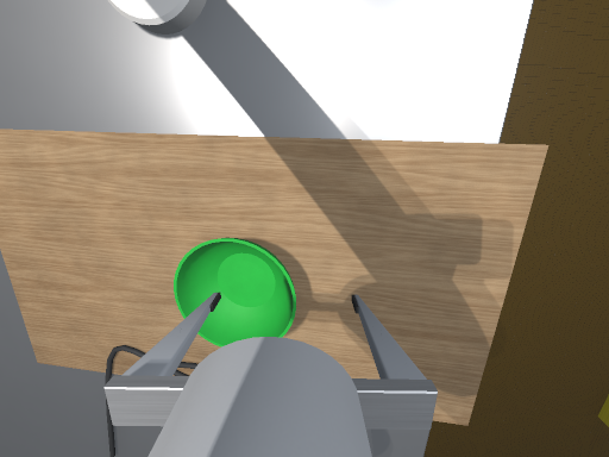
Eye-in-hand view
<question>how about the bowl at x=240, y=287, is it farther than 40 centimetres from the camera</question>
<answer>No</answer>
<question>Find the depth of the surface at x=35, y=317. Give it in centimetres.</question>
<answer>35.0</answer>
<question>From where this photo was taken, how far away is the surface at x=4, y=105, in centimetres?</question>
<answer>27.2</answer>
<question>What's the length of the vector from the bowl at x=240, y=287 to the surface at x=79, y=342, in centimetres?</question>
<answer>25.4</answer>
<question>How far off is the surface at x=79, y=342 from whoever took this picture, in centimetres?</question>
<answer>35.3</answer>
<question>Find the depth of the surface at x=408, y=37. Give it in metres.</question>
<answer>0.210</answer>
